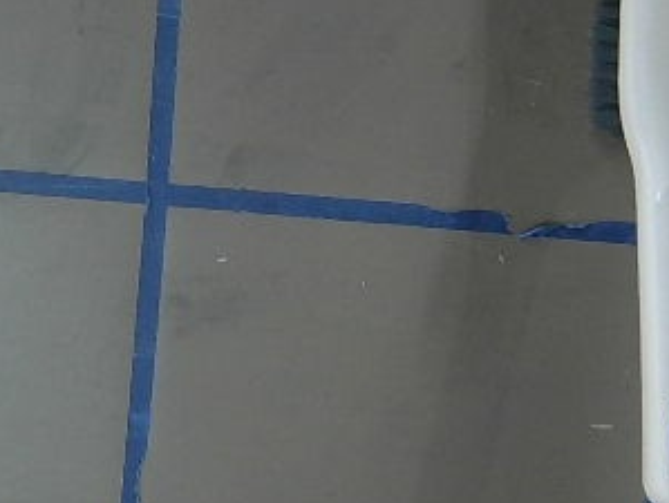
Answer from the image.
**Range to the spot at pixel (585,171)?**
From the viewpoint of this photo, the spot at pixel (585,171) is 45.9 cm away.

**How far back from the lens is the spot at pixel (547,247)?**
The depth at the spot at pixel (547,247) is 46.6 cm.

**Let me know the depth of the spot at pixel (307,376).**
From the viewpoint of this photo, the spot at pixel (307,376) is 47.3 cm away.

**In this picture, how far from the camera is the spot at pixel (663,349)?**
The camera sees the spot at pixel (663,349) at a depth of 40.0 cm.

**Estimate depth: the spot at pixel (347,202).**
From the viewpoint of this photo, the spot at pixel (347,202) is 45.4 cm away.

